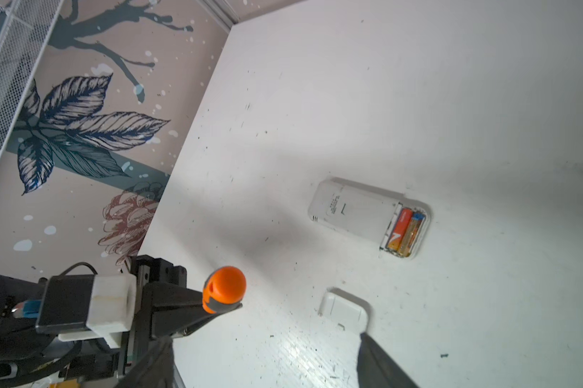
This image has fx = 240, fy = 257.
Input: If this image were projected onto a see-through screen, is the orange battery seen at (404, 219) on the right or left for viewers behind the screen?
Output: Left.
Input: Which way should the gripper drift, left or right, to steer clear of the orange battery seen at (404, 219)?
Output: Left.
